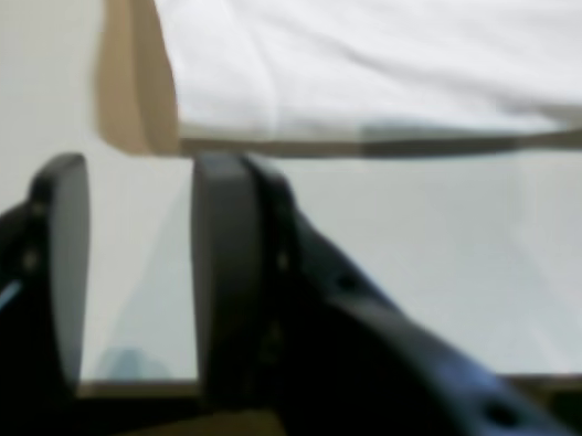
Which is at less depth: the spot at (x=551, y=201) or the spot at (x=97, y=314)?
spot at (x=97, y=314)
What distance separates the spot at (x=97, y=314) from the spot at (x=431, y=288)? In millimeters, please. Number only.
84
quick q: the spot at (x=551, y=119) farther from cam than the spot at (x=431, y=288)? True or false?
True
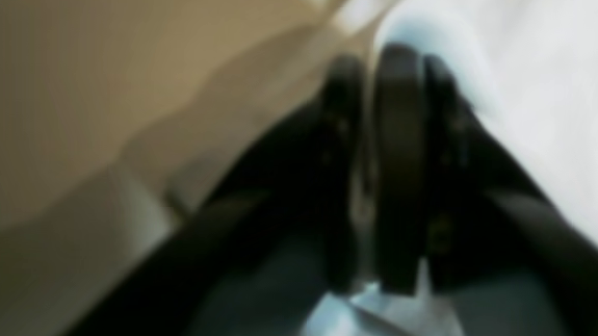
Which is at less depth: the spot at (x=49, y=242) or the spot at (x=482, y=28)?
spot at (x=49, y=242)
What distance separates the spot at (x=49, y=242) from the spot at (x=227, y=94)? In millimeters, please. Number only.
47
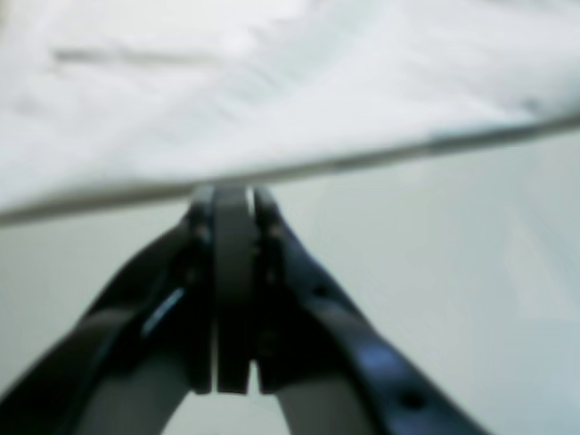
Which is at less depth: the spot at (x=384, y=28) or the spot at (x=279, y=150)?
spot at (x=279, y=150)
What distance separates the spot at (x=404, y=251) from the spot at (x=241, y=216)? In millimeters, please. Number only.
89
